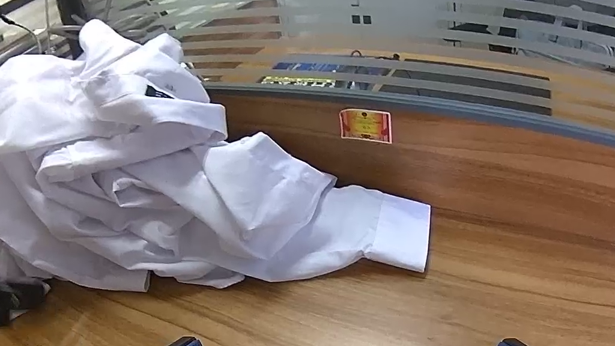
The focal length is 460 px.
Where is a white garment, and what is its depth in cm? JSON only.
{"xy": [93, 178], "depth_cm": 48.7}
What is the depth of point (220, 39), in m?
0.517
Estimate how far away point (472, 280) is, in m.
0.446
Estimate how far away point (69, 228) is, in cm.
48.1
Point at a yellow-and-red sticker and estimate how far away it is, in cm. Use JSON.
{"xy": [357, 124], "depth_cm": 48.5}
